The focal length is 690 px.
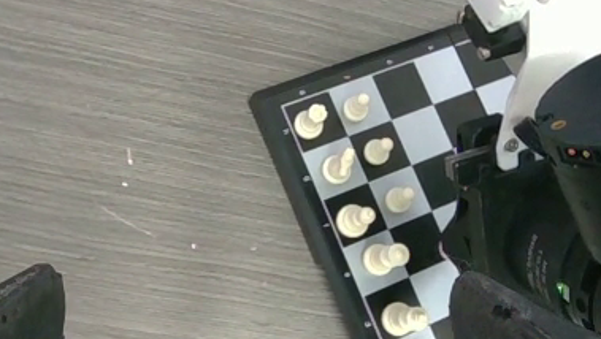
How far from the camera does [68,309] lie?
38.7 centimetres

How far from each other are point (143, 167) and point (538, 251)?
24.1 cm

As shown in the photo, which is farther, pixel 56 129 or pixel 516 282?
pixel 56 129

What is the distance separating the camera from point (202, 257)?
412 mm

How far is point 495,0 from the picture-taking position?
0.865 feet

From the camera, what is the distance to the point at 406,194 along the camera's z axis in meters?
0.431

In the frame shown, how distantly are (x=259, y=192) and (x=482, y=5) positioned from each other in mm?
202

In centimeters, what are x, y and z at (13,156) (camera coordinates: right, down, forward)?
(-17.1, -0.8, 40.0)

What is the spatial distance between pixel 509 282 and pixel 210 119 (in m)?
0.217

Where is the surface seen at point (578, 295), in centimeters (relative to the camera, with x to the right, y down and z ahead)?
(9.8, 4.5, 24.6)

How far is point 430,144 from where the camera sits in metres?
0.446

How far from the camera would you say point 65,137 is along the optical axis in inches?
16.14

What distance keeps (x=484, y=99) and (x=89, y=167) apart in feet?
0.847

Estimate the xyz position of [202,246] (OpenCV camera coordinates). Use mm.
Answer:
(-60, 47, 414)

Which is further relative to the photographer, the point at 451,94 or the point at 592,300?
the point at 451,94

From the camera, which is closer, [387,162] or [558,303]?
[558,303]

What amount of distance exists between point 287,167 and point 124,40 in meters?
0.131

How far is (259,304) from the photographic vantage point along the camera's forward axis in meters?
0.414

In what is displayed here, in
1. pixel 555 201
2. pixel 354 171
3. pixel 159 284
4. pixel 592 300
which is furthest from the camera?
pixel 354 171

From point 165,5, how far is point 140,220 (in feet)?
0.464

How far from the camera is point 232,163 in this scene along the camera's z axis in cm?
43.0

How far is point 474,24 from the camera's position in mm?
276

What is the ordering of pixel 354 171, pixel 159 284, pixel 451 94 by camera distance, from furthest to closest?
1. pixel 451 94
2. pixel 354 171
3. pixel 159 284
